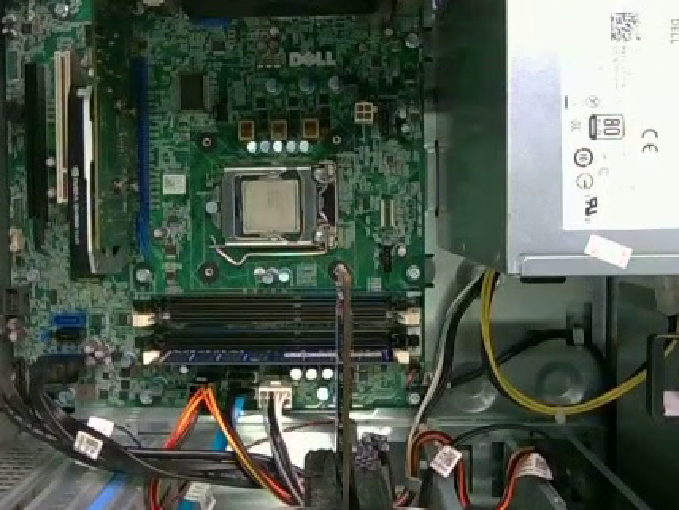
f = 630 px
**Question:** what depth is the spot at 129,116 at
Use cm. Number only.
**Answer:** 32.7

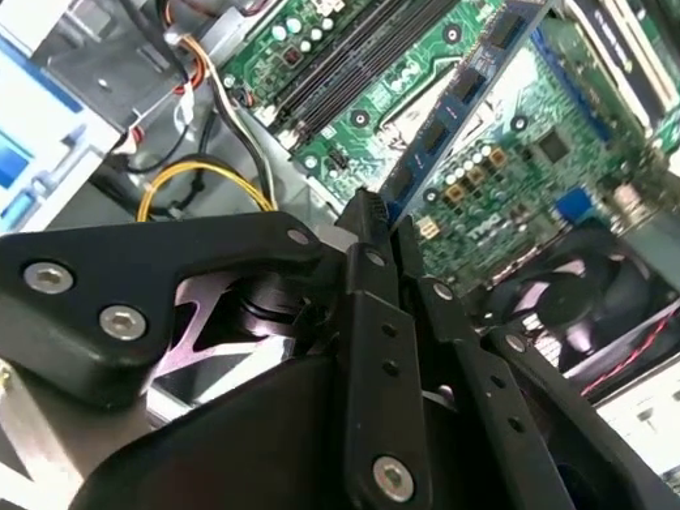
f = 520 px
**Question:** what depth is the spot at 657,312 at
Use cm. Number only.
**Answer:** 24.6

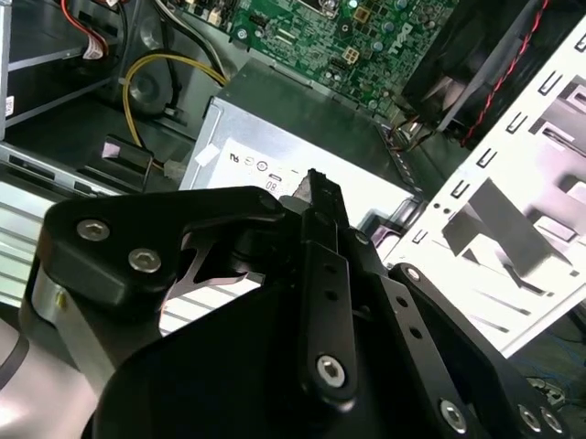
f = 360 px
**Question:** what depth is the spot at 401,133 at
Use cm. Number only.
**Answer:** 29.2

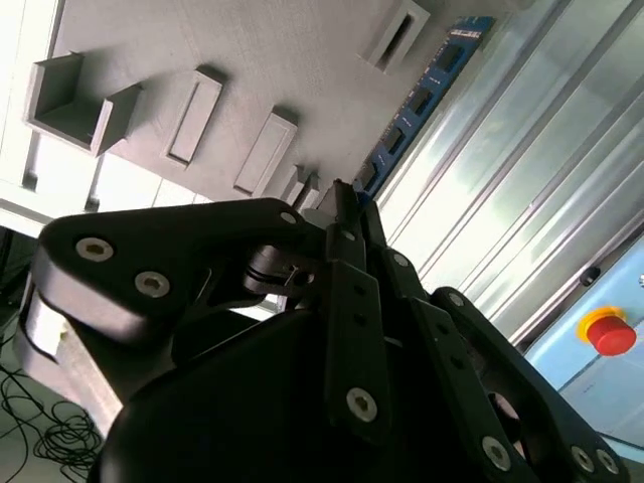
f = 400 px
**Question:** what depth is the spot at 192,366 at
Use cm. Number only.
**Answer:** 6.7

